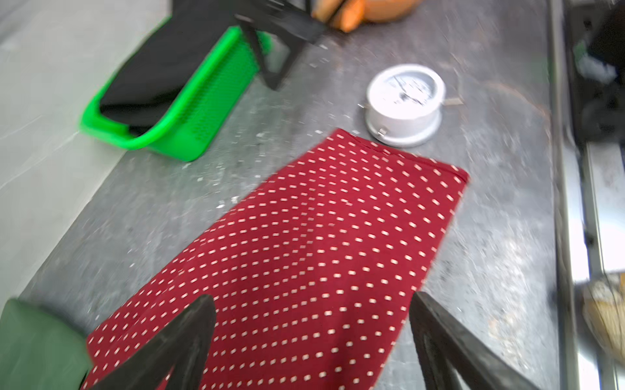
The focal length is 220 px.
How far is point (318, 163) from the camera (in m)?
0.298
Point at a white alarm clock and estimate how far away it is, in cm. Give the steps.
Location: (407, 90)
Edges: (401, 146), (408, 64)
Size in the image = √((408 - 401)² + (146 - 64)²) = 82 px
Real size ≈ 9.9 cm
Depth = focal length · real size / size in the image = 220 · 9.9 / 82 = 26.6 cm
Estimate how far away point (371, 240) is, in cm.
23.3
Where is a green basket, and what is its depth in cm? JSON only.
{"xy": [181, 136], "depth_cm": 33.5}
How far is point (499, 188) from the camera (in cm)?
22.5
